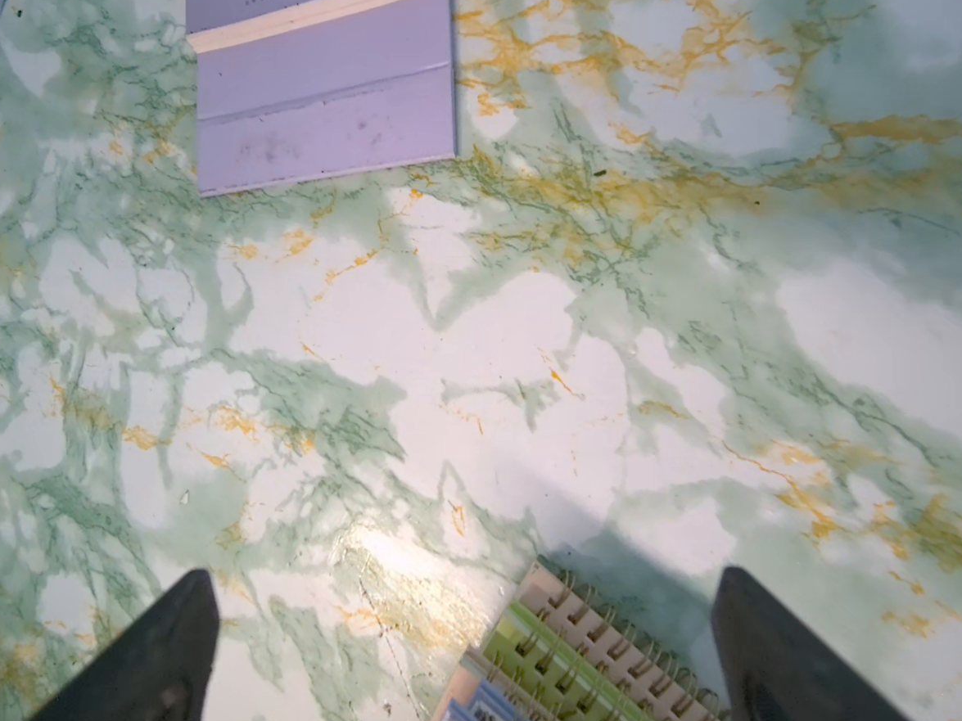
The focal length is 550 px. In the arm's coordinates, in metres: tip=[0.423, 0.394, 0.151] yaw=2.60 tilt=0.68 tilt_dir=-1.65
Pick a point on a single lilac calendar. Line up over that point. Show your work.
Single lilac calendar: at (322, 20)
Going straight down, the gripper lands at: (565, 469)
Error right in the picture ≈ -0.117 m
Error up in the picture ≈ 0.202 m
Picture right, in the arm's axes = (cos(yaw), sin(yaw)) = (cos(2.60), sin(2.60)) = (-0.857, 0.516)
Picture up, in the arm's axes = (-sin(yaw), cos(yaw)) = (-0.516, -0.857)
Move = error right * picture right + error up * picture up = -0.117 * (-0.857, 0.516) + 0.202 * (-0.516, -0.857) = (-0.004, -0.233) m
Goal = tip + move = (0.423, 0.394) + (-0.004, -0.233) = (0.419, 0.161) m
Length of the move = sqrt((-0.004)^2 + (-0.233)^2) = 0.233 m
Already lined up (within 0.02 m)? 0.233 >= 0.02, so no
